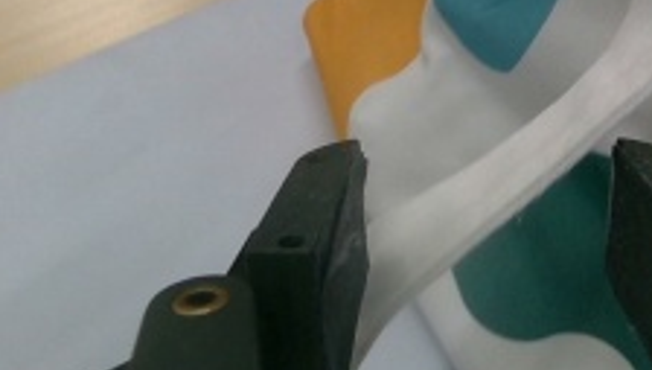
From the surface at (x=298, y=234), how far is the surface at (x=342, y=179)? 1.6 cm.
Depth estimate for the surface at (x=263, y=115), please. 28.9 cm.
What's the length of the vector from the surface at (x=97, y=310) to the surface at (x=470, y=289)? 13.2 cm.
